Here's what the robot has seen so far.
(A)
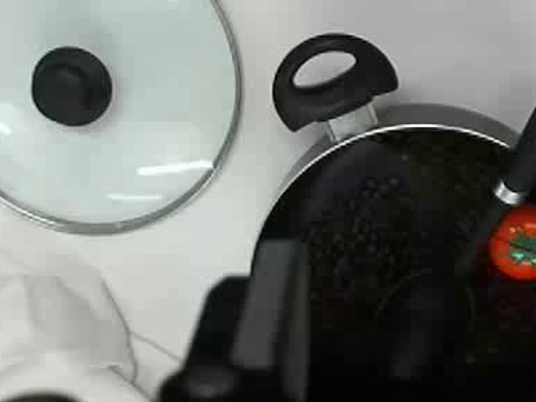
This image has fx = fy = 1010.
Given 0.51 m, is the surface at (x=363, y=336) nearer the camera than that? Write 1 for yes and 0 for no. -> 0
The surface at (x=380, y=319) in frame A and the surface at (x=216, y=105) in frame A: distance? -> That's roughly 0.211 m.
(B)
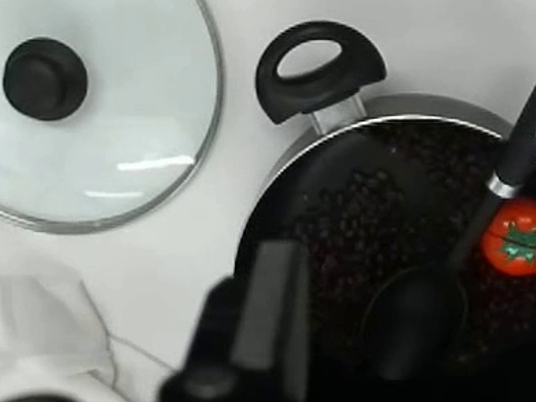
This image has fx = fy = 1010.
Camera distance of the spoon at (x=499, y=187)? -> The camera is 0.580 m from the spoon at (x=499, y=187).
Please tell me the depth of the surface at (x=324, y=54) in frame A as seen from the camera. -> That's 0.691 m.
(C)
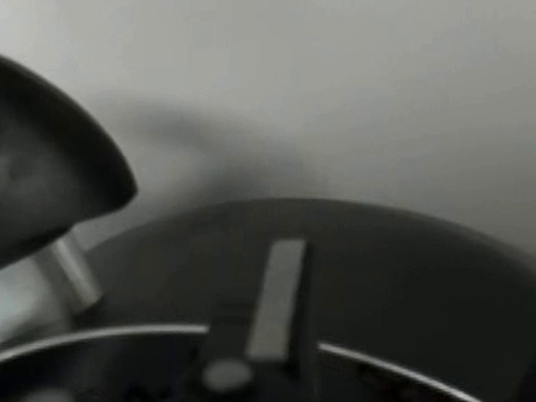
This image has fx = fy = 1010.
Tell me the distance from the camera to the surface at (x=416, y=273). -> 0.245 m.
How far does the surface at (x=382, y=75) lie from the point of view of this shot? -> Somewhere near 0.300 m.
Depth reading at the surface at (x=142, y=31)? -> Roughly 0.317 m from the viewpoint.
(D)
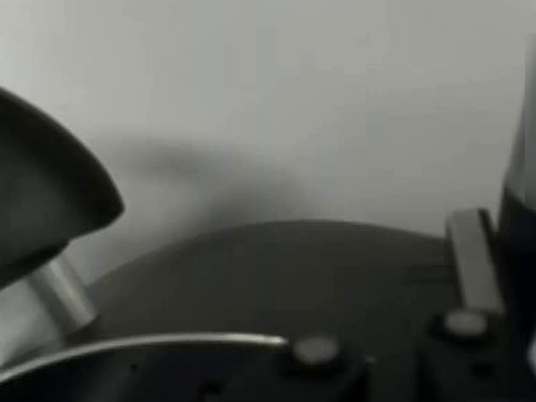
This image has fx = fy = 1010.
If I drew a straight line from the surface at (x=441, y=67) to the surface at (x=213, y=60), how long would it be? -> approx 0.072 m
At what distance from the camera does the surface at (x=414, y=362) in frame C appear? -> Its depth is about 0.209 m.
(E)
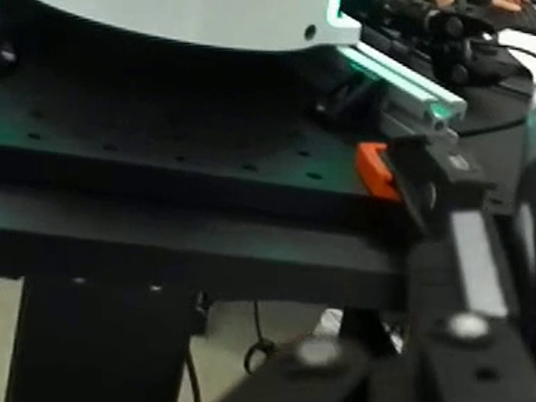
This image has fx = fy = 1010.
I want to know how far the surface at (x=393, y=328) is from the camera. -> 0.377 m.
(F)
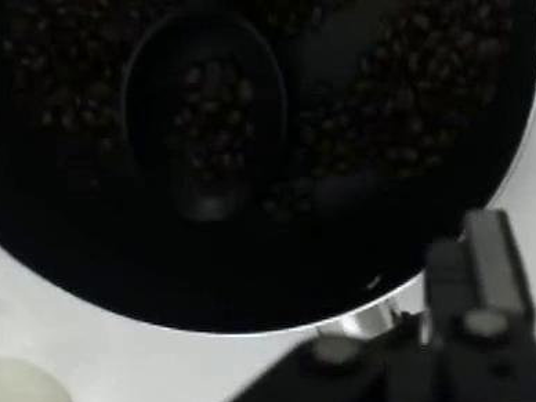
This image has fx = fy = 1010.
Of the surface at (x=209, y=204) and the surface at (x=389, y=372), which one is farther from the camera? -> The surface at (x=209, y=204) lies farther out.
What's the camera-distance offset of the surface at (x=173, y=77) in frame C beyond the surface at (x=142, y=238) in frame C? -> It's 0.047 m farther away.
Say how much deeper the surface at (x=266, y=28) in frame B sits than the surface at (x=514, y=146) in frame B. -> Roughly 0.193 m.
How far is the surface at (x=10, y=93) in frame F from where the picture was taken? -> Roughly 0.453 m.
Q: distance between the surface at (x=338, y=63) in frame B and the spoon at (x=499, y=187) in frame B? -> It comes to 0.134 m.
